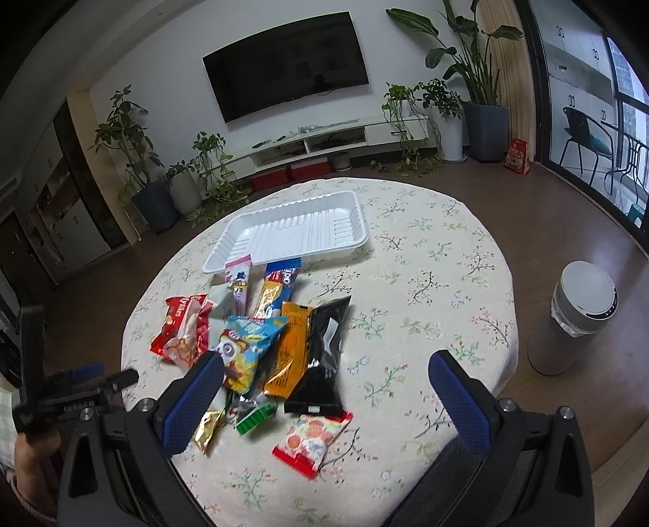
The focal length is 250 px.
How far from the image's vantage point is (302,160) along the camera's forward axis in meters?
1.958

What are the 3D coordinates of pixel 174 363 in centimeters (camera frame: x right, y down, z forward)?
(-20.5, 11.1, 27.8)

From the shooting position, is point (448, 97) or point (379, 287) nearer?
point (379, 287)

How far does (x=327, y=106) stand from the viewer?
1.753 meters

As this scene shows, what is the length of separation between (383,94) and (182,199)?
2.030 meters

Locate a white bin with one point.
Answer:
(576,319)

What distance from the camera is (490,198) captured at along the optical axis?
4.083ft

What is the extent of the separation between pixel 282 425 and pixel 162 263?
1914 mm

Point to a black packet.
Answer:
(323, 360)

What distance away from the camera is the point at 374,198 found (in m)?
0.474

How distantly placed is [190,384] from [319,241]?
1.126ft

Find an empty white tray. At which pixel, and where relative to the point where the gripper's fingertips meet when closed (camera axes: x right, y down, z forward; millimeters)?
[296,230], offset (-54, -130, 314)

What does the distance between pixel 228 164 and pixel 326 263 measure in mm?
1923

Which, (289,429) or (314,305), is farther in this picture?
(314,305)

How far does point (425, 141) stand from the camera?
1659 mm

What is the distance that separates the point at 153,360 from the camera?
29.1 centimetres

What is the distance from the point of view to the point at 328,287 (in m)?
0.316

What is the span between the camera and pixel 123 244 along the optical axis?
2301 millimetres

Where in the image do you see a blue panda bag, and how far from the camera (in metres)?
(248, 349), 0.210 metres

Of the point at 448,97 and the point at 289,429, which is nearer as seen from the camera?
the point at 289,429

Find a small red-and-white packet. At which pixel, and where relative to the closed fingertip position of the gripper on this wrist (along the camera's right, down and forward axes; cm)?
(312,440), offset (-1.2, 8.7, 3.7)

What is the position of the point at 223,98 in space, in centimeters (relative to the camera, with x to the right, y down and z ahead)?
(-89.5, -161.5, 160.8)

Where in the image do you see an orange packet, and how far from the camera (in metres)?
[290,349], 0.235 metres
